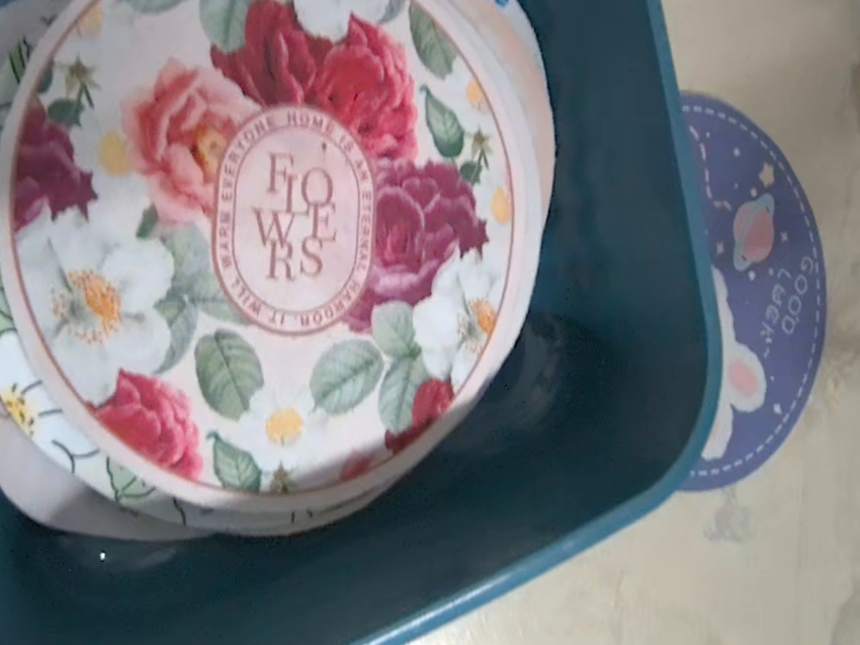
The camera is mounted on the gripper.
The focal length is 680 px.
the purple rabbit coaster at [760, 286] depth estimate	32.9 cm.
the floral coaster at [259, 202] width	17.4 cm.
